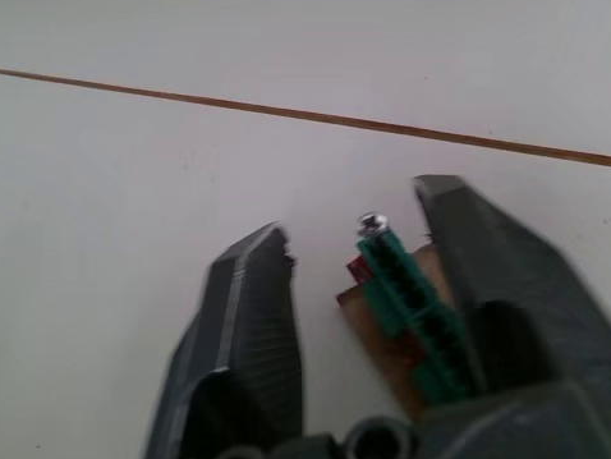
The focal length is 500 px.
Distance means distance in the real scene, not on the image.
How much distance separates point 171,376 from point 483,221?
0.165 feet

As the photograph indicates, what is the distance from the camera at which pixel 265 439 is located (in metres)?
0.07

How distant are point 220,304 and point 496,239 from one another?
4.1 cm

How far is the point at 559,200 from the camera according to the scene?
0.11m

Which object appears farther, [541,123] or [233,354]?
[541,123]

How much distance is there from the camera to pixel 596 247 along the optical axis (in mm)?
105

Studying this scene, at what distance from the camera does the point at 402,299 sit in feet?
0.30

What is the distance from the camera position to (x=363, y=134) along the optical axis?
134 mm

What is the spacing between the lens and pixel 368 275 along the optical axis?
0.313ft

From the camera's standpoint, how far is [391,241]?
93mm

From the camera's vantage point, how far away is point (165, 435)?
64mm

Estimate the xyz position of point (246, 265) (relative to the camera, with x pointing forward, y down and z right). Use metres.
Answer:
(0.084, 0.006, -0.010)

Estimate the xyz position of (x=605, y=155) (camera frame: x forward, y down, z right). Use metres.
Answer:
(0.118, -0.018, 0.071)

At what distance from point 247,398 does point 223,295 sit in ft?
0.05

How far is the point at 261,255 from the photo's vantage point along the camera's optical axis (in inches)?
3.62

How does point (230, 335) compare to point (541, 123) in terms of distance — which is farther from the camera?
point (541, 123)

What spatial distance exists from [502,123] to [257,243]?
0.07m

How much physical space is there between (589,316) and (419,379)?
0.121ft

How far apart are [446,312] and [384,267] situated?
1.3 cm

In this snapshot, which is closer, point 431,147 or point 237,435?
point 237,435

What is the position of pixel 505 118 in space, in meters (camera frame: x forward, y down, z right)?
(0.128, -0.029, 0.052)
